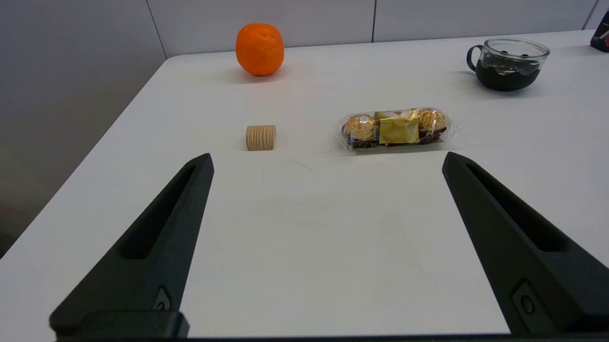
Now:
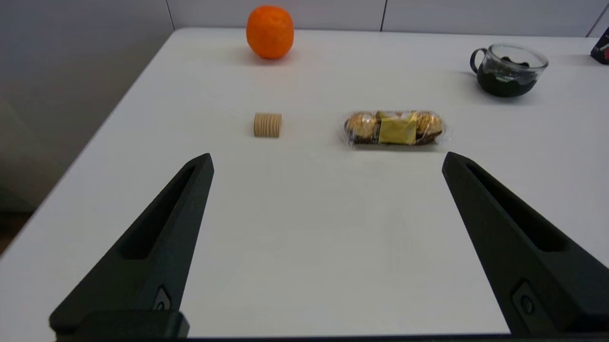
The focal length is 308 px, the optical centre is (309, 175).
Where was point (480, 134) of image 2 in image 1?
[487, 128]
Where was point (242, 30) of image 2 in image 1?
[233, 52]
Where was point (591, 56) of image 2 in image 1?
[590, 46]
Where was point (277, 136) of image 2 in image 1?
[271, 147]
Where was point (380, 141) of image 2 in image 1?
[381, 143]
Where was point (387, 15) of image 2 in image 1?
[377, 25]
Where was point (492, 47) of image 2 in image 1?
[488, 42]
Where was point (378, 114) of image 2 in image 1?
[377, 114]
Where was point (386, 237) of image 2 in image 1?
[397, 242]
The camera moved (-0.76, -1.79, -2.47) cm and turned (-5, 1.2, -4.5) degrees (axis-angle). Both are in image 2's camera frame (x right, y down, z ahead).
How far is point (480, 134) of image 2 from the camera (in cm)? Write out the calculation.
In image 1: (487, 128)
Lens distortion: small
Without the rotation = (487, 128) rotated by (5, -1.2, 4.5) degrees = (485, 115)
Parallax in y = 115 - 134 = -19 px
Pixels from centre = 115 - 175 = -60 px
Depth = (focal length * move down - pixels from centre * move ahead) / parallax = (308 * (-1.79) - (-60) * (-2.47)) / (-19) = (-551.32 - 148.2) / (-19) = -699.52 / (-19) = 36.8 cm
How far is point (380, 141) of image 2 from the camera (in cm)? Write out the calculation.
In image 1: (381, 143)
Lens distortion: small
Without the rotation = (381, 143) rotated by (5, -1.2, 4.5) degrees = (378, 121)
Parallax in y = 121 - 141 = -20 px
Pixels from centre = 121 - 175 = -54 px
Depth = (focal length * move down - pixels from centre * move ahead) / parallax = (308 * (-1.79) - (-54) * (-2.47)) / (-20) = (-551.32 - 133.38) / (-20) = -684.7 / (-20) = 34.2 cm
